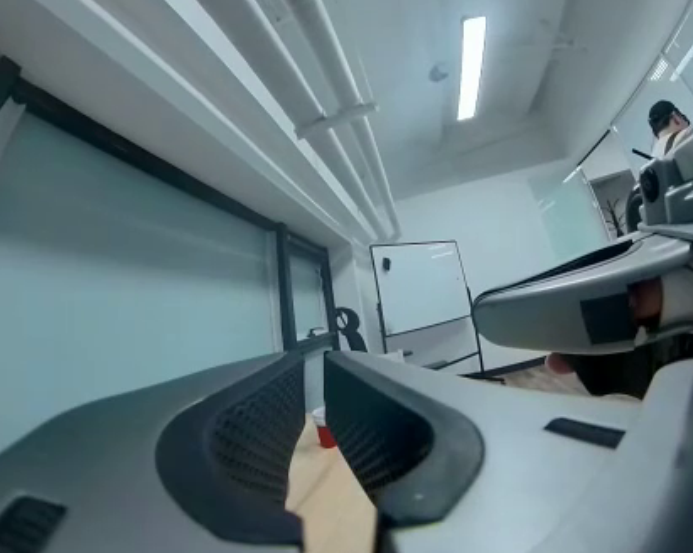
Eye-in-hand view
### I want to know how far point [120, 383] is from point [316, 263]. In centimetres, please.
196.5 centimetres

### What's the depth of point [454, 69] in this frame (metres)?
2.004 metres

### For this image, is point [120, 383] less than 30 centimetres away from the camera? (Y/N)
N

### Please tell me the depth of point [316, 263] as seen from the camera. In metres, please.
2.496 metres

